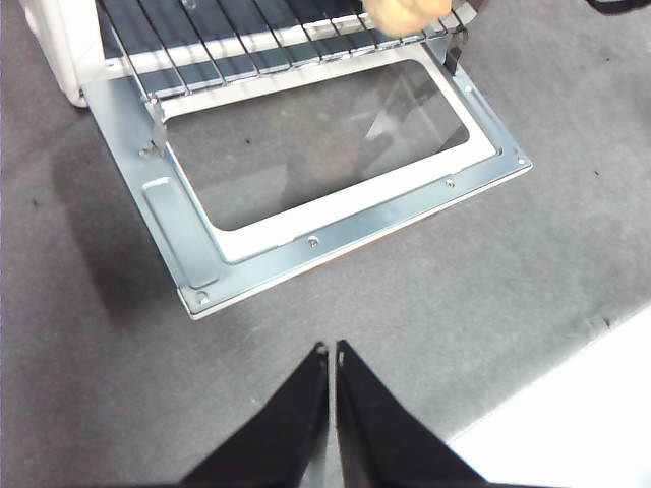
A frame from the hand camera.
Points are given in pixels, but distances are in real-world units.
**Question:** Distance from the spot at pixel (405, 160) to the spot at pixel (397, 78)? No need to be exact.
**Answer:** 90 mm

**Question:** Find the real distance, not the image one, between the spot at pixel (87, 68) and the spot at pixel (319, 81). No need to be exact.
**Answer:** 190 mm

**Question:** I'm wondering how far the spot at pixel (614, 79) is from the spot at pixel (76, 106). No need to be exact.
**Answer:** 564 mm

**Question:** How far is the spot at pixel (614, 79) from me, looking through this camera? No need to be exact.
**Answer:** 545 mm

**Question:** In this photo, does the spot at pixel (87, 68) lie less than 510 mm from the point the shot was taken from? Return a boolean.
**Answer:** True

